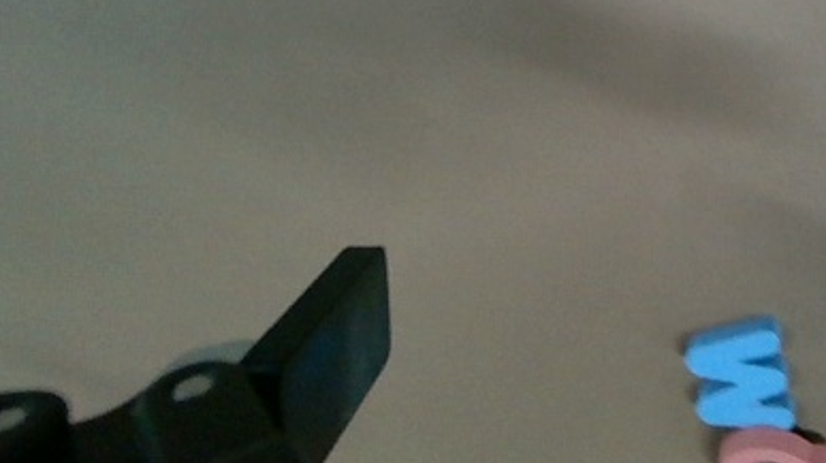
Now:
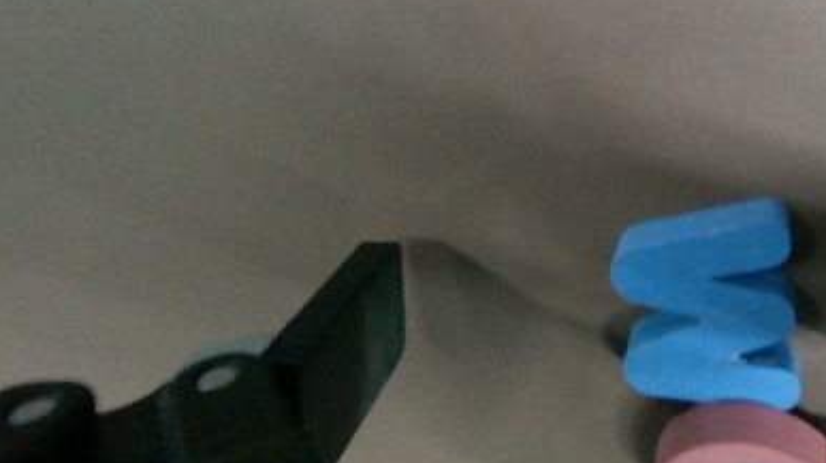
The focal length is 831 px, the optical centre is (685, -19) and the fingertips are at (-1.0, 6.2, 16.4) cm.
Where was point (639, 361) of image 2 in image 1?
[706, 408]
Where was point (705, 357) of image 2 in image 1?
[741, 404]
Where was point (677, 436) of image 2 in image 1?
[729, 447]
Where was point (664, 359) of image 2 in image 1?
[720, 406]
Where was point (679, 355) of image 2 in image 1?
[728, 403]
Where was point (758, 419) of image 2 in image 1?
[772, 435]
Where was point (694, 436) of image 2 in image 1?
[738, 446]
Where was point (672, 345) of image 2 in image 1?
[723, 398]
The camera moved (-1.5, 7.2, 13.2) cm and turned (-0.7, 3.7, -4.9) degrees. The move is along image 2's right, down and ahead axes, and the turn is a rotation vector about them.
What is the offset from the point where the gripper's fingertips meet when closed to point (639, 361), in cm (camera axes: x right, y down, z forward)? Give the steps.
Match in image 1: (706, 408)
Lens distortion: small, but the parallax is too slight for a reliable depth
Depth ≈ 14.7 cm
Right of the camera = (x - centre x) × depth / focal length = (639 - 685) × 14.7 / 831 = -0.8 cm
Down from the camera = (y - centre y) × depth / focal length = (361 - (-19)) × 14.7 / 831 = 6.7 cm
From the fingertips = (right, down, depth) - fingertips = (-0.8, 6.7, 14.7) - (-1.0, 6.2, 16.4) = (0.2, 0.5, -1.7) cm
Would closing now pinch that exact spot? yes
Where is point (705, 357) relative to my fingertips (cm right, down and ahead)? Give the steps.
Match in image 1: (741, 404)
Lens distortion: small
Without the rotation = (741, 404) rotated by (0.7, -3.7, 4.9) degrees = (652, 392)
Disparity in x = 652 - 705 = -53 px
Pixels from centre = 652 - 685 = -33 px
Depth = (focal length × move right - pixels from centre × move ahead) / disparity = (831 × (-1.5) - (-33) × 13.2) / (-53) = (-1246.5 - (-435.6)) / (-53) = -810.9 / (-53) = 15.3 cm
Right of the camera = (x - centre x) × depth / focal length = (705 - 685) × 15.3 / 831 = 0.4 cm
Down from the camera = (y - centre y) × depth / focal length = (357 - (-19)) × 15.3 / 831 = 6.9 cm
From the fingertips = (right, down, depth) - fingertips = (0.4, 6.9, 15.3) - (-1.0, 6.2, 16.4) = (1.4, 0.7, -1.1) cm
Would closing now pinch that exact spot? yes
